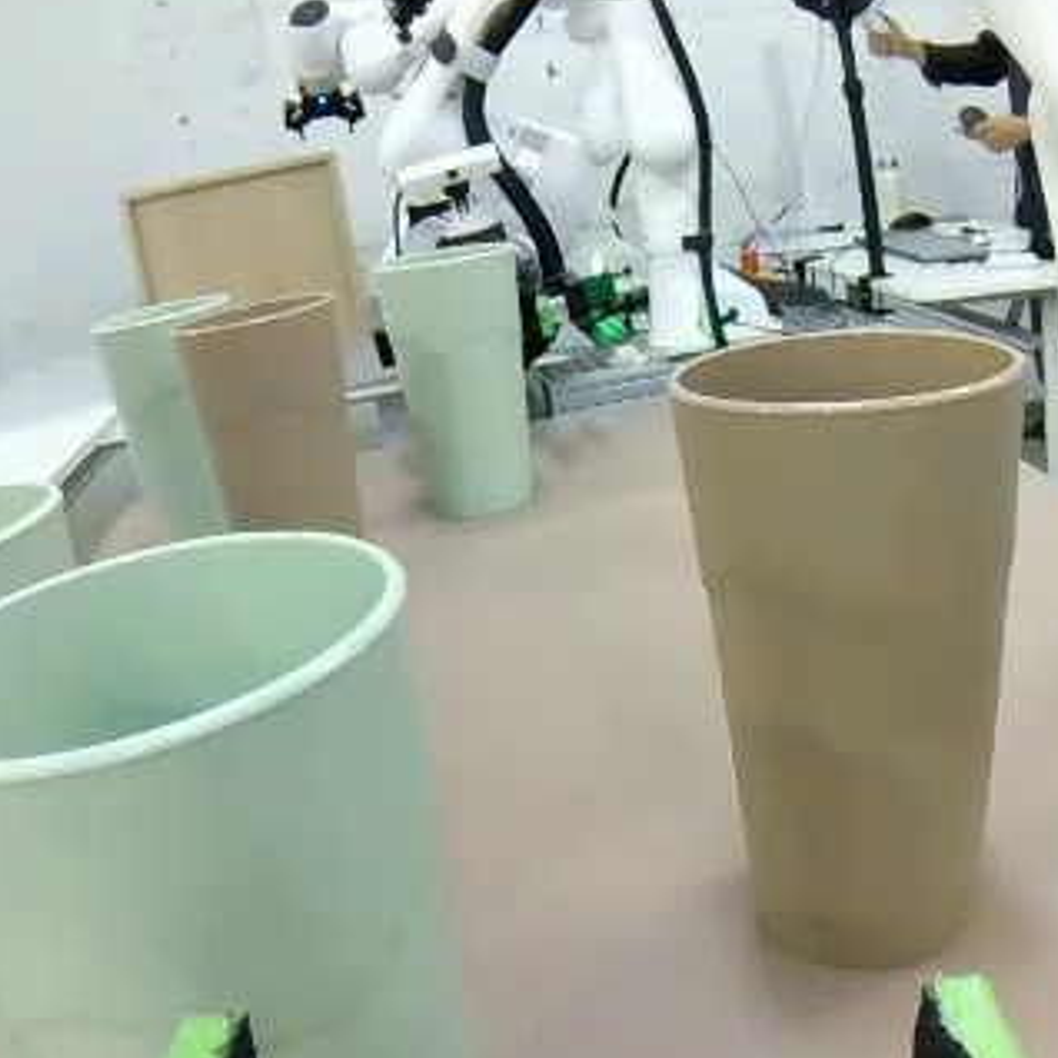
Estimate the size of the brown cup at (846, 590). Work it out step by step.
Real size ≈ 17.3 cm
Endpoints: (846, 334), (846, 966)
Apparent size = 966 − 334 = 632 px
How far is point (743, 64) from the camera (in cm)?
314.7
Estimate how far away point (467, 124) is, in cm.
87.2
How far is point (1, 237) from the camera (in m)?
3.328
